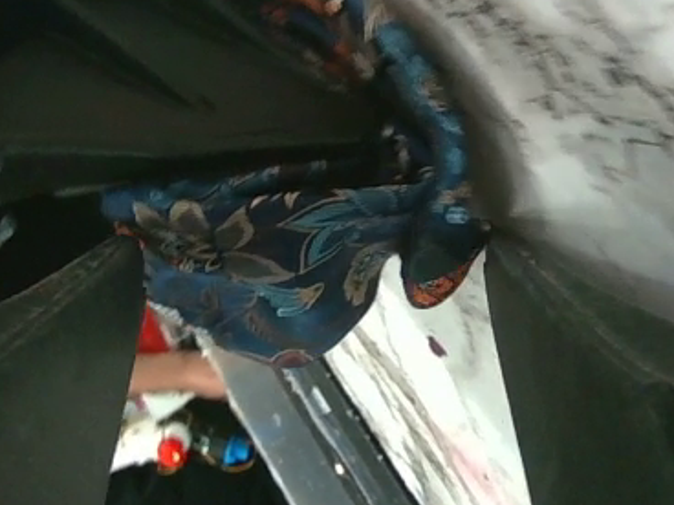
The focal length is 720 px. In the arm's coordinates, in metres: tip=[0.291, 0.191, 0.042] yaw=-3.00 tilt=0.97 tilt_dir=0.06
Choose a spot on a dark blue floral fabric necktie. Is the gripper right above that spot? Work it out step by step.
Dark blue floral fabric necktie: pixel (264, 258)
Where the gripper would land: (316, 247)
Gap right in the picture ~ -0.001 m
Gap up in the picture ~ 0.004 m
Picture right, in the arm's axes = (cos(yaw), sin(yaw)) = (cos(-3.00), sin(-3.00)) = (-0.990, -0.141)
Picture up, in the arm's axes = (-sin(yaw), cos(yaw)) = (0.141, -0.990)
Move = gap right * picture right + gap up * picture up = -0.001 * (-0.990, -0.141) + 0.004 * (0.141, -0.990) = (0.002, -0.004) m
New position = tip + move = (0.291, 0.191) + (0.002, -0.004) = (0.293, 0.187) m
Length of the move = sqrt(0.002**2 + (-0.004)**2) = 0.004 m
Lined up (within 0.02 m)? 0.004 < 0.02, so yes
